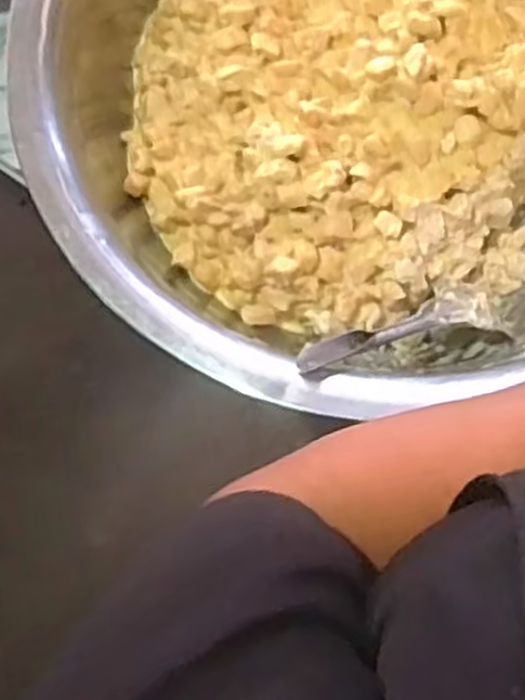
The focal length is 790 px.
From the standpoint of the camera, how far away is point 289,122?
1.882 feet

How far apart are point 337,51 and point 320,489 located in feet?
1.211

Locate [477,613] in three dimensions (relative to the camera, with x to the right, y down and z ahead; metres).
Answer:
(0.058, 0.068, 0.219)

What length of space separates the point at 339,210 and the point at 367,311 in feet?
0.246

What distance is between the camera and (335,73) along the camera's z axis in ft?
1.866

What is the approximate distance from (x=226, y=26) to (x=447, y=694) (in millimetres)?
520

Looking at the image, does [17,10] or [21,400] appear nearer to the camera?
[17,10]

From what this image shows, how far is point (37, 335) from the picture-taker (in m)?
1.549

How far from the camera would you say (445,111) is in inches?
21.74

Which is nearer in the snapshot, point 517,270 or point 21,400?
point 517,270

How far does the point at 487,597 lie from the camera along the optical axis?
225mm

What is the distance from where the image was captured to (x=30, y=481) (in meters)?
1.505

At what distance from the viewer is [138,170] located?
0.614 m

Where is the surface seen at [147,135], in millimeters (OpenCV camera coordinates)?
(-88, -168, 605)

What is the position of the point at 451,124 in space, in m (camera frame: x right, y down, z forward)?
(0.140, -0.167, 0.555)

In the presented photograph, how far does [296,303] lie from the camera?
1.892 ft

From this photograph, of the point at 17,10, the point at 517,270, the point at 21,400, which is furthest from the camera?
the point at 21,400

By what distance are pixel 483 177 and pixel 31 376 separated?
114.5 centimetres

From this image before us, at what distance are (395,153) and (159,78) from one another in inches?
8.02

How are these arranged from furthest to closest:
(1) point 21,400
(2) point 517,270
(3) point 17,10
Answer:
(1) point 21,400 > (2) point 517,270 > (3) point 17,10

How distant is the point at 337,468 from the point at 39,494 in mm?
1250

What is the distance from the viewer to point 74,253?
1.667ft
